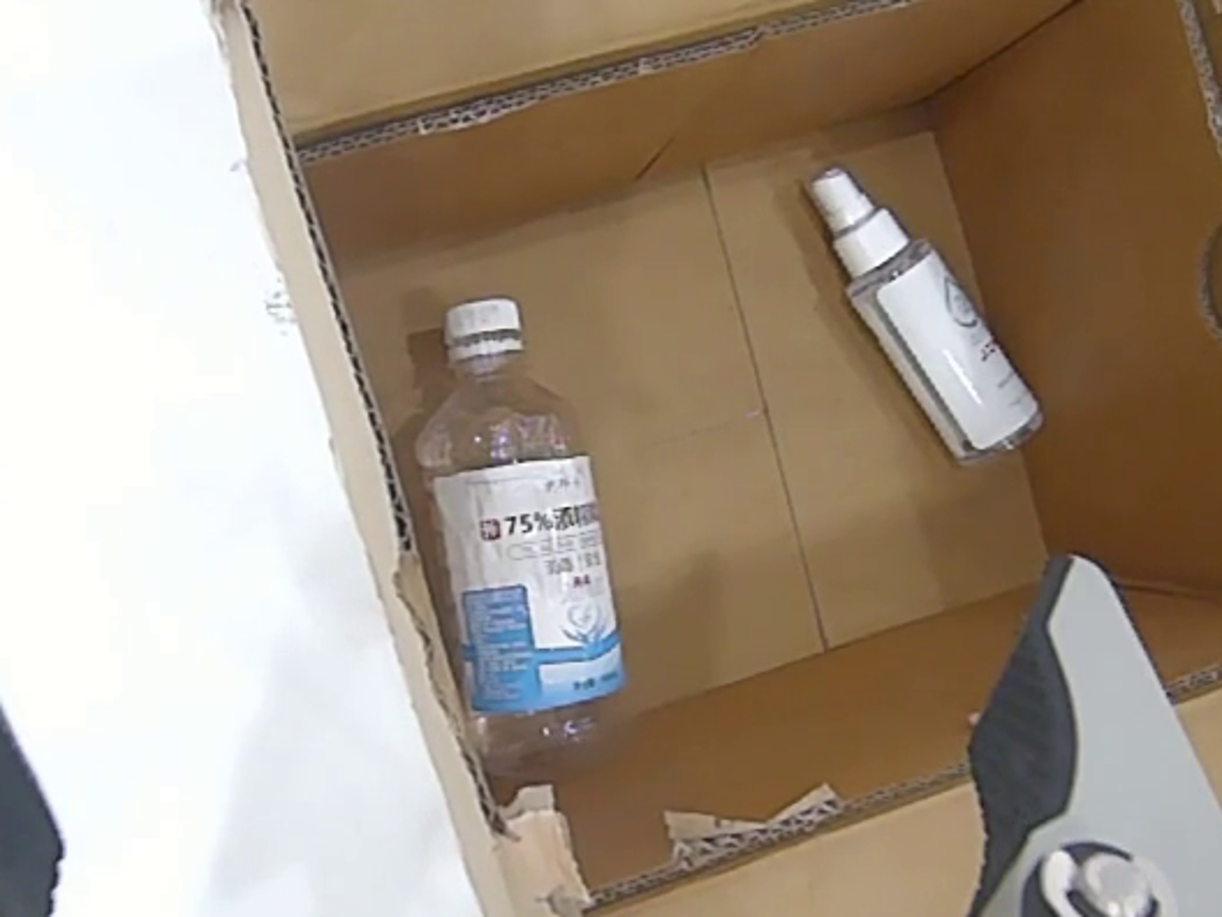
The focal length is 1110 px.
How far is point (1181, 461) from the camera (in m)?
0.41
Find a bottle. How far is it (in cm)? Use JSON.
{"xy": [906, 297], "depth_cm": 45.9}
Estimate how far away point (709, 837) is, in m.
0.33
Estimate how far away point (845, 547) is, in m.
0.49
